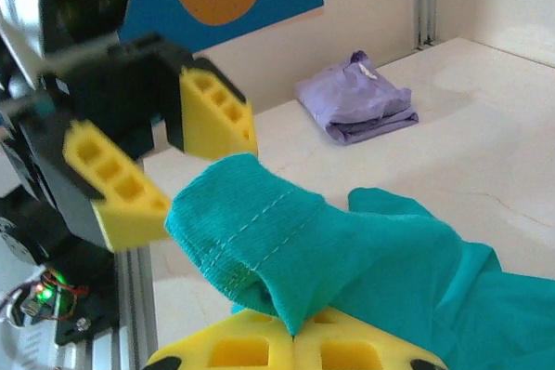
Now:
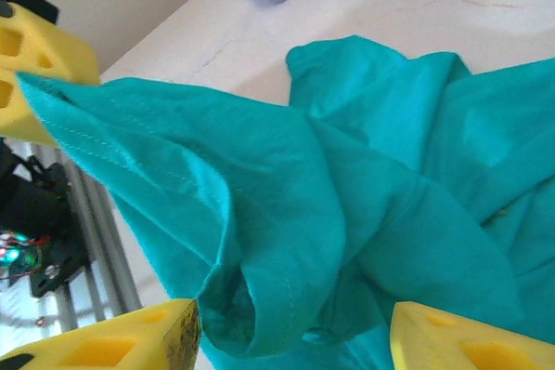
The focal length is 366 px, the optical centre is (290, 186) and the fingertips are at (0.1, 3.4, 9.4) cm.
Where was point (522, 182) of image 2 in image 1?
out of view
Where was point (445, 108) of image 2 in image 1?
[476, 293]
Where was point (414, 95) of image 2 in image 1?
[454, 272]
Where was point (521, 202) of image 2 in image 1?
out of view
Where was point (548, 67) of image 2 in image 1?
out of view
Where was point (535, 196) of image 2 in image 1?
out of view
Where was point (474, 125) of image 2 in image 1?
[497, 317]
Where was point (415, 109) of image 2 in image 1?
[453, 284]
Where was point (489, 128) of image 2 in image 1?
[509, 325]
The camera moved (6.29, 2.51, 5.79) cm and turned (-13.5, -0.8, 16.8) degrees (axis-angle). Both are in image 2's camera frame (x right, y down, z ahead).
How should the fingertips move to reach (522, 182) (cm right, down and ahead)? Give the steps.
In image 1: out of view, so can't triangulate
Depth by eye ~ 20.9 cm
Right of the camera ~ 13.4 cm
Down from the camera ~ -0.2 cm
Offset = (right, down, depth) - fingertips = (13.4, -0.2, 20.9) - (0.1, 3.4, 9.4) = (13.3, -3.6, 11.5) cm
If I closed now, would that point be between the fingertips? no
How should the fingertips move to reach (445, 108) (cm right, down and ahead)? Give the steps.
In image 1: (476, 293)
Lens distortion: small
Without the rotation = (476, 293) rotated by (13.5, 0.8, -16.8) degrees = (488, 148)
Parallax in x = 488 - 445 = 43 px
Pixels from centre = 488 - 290 = 198 px
Depth = (focal length * move right - pixels from centre * move ahead) / parallax = (366 * 6.29 - 198 * 5.79) / 43 = (2302.14 - 1146.42) / 43 = 1155.72 / 43 = 26.9 cm
Right of the camera = (x - centre x) * depth / focal length = (445 - 290) * 26.9 / 366 = 11.4 cm
Down from the camera = (y - centre y) * depth / focal length = (108 - 186) * 26.9 / 366 = -5.7 cm
Offset = (right, down, depth) - fingertips = (11.4, -5.7, 26.9) - (0.1, 3.4, 9.4) = (11.3, -9.1, 17.5) cm
If I closed now, would that point be between the fingertips? no
